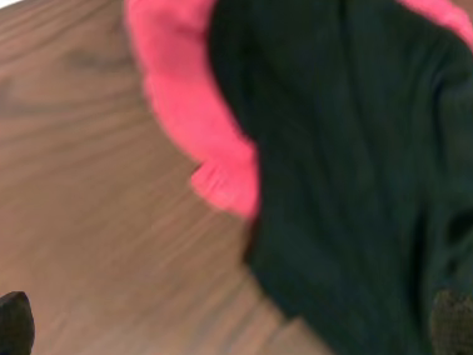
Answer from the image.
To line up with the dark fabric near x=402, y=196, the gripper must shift right.
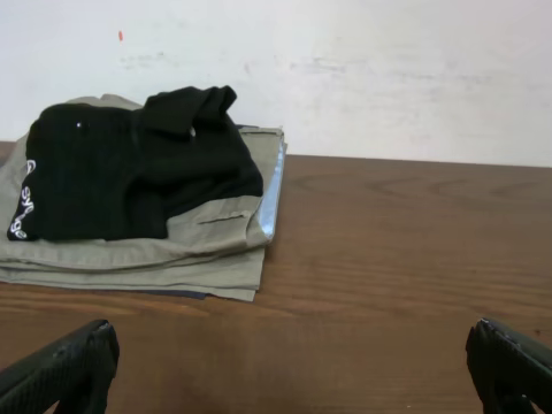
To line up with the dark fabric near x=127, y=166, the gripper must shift left.
